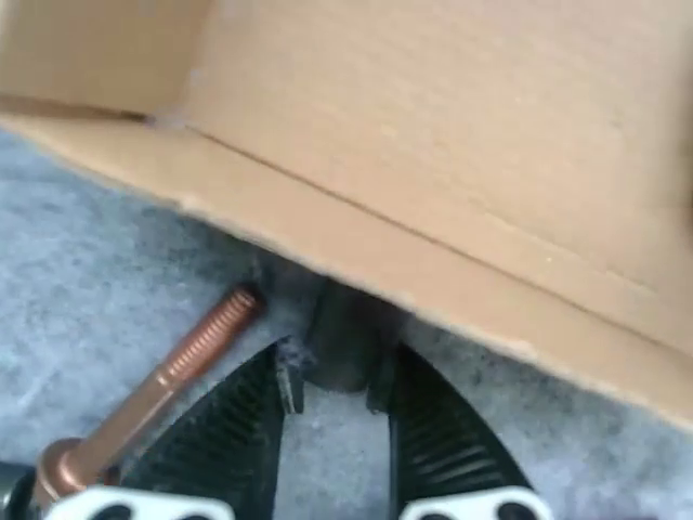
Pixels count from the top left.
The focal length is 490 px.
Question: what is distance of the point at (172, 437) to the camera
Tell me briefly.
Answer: Approximately 8.7 centimeters.

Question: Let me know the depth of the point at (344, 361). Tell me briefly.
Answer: 10.6 centimeters from the camera.

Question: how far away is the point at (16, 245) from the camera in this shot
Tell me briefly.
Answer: About 11.3 centimeters.

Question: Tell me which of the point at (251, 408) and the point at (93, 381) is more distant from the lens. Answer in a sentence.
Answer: The point at (93, 381), it's more distant.

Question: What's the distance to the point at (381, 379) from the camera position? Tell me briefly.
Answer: Close to 10.7 centimeters.

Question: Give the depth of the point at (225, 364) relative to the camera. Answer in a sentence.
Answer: It's about 11.9 centimeters away.

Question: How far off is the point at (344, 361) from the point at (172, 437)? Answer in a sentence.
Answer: They're about 3.7 centimeters apart.

